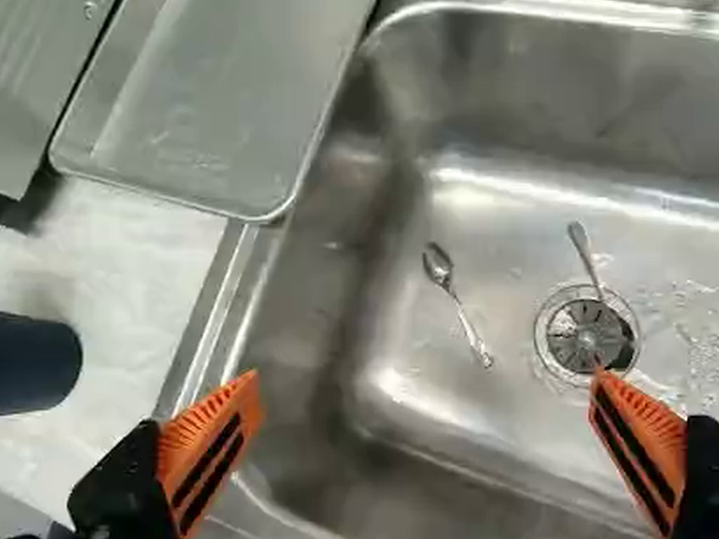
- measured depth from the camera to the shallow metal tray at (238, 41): 40.3 centimeters
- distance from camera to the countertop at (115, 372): 36.5 centimeters
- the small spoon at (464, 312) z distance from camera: 49.5 centimeters
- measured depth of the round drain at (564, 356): 45.3 centimeters
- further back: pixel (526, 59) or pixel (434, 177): pixel (434, 177)
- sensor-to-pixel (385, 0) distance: 36.8 centimeters
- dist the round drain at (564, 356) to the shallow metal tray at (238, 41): 45.8 centimeters
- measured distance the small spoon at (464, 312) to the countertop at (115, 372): 34.6 centimeters
